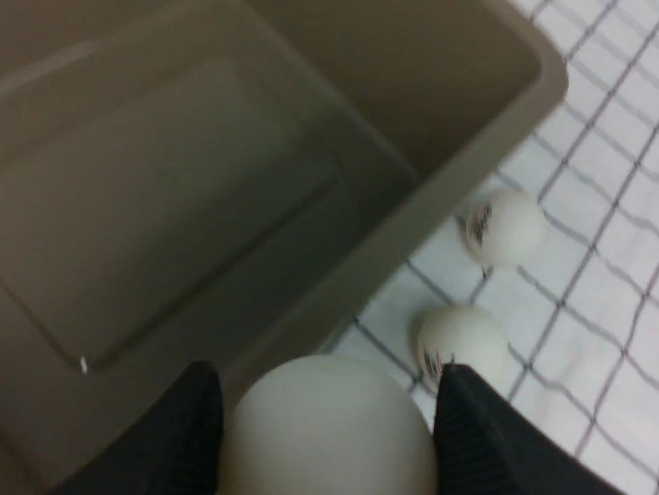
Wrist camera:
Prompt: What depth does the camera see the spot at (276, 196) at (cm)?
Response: 29.8

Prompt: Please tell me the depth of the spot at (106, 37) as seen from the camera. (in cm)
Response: 30.7

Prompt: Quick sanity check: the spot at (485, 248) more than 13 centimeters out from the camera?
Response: Yes

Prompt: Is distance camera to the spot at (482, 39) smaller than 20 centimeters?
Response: No

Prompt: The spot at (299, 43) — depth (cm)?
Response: 34.7

